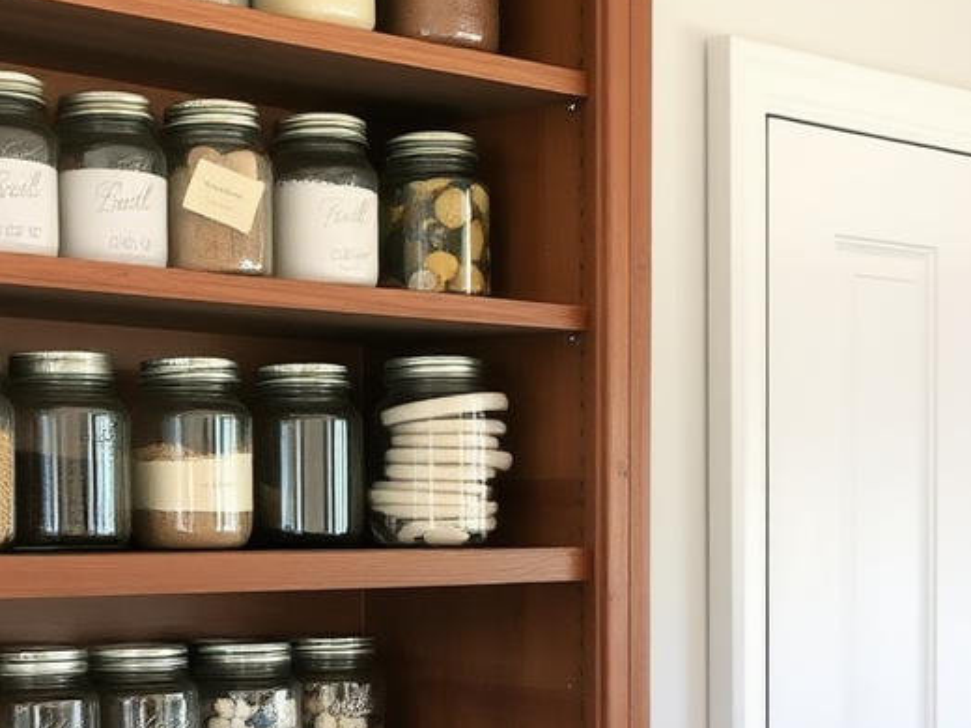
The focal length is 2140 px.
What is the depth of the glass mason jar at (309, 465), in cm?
223.2
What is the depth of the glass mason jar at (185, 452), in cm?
212.1
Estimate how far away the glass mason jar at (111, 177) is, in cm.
201.4
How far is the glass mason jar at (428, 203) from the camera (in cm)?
229.9
